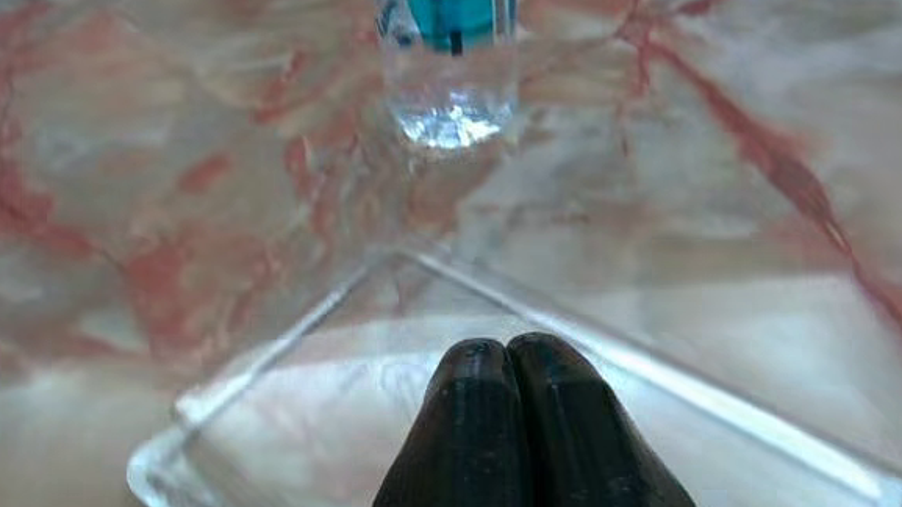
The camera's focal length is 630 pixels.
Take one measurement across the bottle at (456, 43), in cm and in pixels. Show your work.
Real span ≈ 4.9 cm
Endpoints: (380, 43), (515, 43)
Span in pixels = 515 - 380 = 135 px
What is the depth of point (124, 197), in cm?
25.2
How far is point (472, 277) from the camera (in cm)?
20.0
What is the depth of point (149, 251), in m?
0.228
